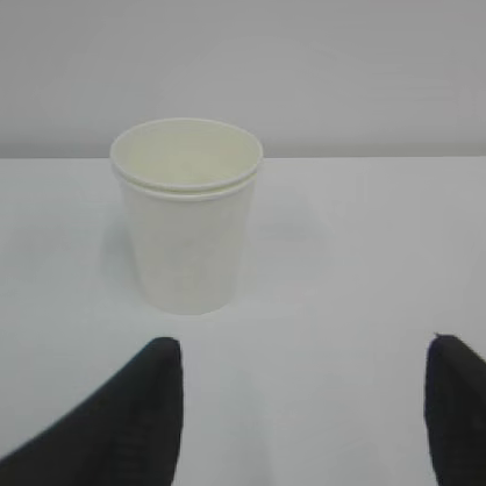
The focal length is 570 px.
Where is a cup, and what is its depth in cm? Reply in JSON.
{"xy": [187, 213], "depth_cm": 26.2}
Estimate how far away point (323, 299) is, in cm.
32.4
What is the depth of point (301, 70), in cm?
44.7
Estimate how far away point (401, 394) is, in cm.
27.1
